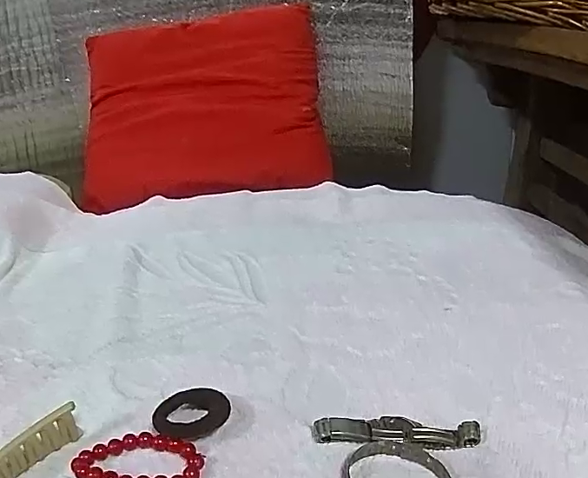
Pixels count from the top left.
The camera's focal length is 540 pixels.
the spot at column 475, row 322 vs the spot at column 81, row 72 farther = the spot at column 81, row 72
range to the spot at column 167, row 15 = 96 centimeters
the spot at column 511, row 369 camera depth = 35 centimeters
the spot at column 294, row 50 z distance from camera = 93 centimeters
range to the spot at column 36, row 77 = 99 centimeters
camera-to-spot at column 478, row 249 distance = 54 centimeters
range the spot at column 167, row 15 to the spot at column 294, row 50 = 26 centimeters
